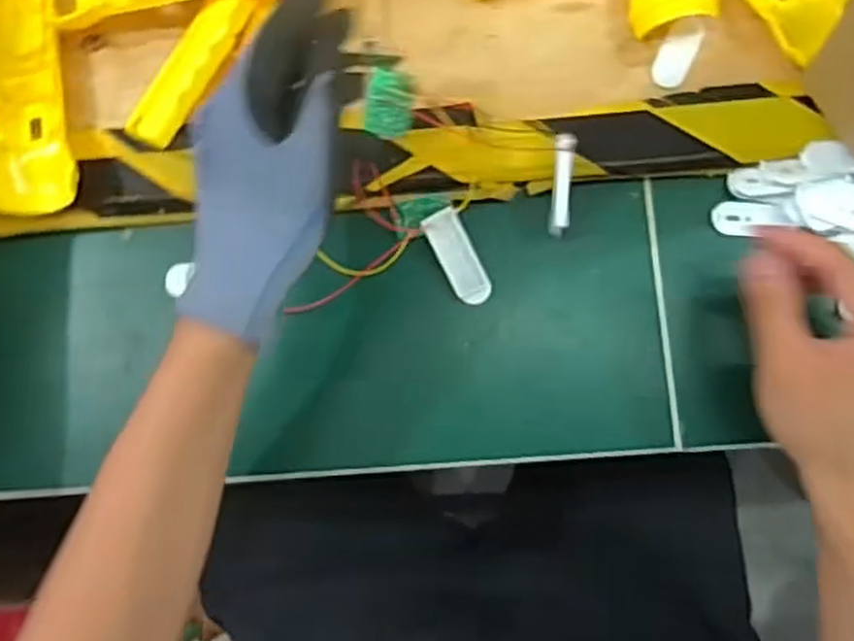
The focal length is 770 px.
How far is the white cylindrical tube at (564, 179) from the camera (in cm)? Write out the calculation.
Opposite edges: (566, 133), (559, 236)
Actual size ~ 6.0 cm
Apparent size = sqrt((566 - 559)**2 + (236 - 133)**2) = 103 px
Depth = focal length * actual size / apparent size = 770 * 6.0 / 103 = 44.9 cm
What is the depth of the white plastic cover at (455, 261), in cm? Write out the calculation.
Opposite edges: (435, 212), (479, 305)
Actual size ~ 6.1 cm
Apparent size = sqrt((479 - 435)**2 + (305 - 212)**2) = 103 px
Depth = focal length * actual size / apparent size = 770 * 6.1 / 103 = 45.6 cm
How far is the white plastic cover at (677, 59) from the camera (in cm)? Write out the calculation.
Opposite edges: (698, 27), (668, 91)
Actual size ~ 4.3 cm
Apparent size = sqrt((698 - 668)**2 + (91 - 27)**2) = 71 px
Depth = focal length * actual size / apparent size = 770 * 4.3 / 71 = 46.6 cm
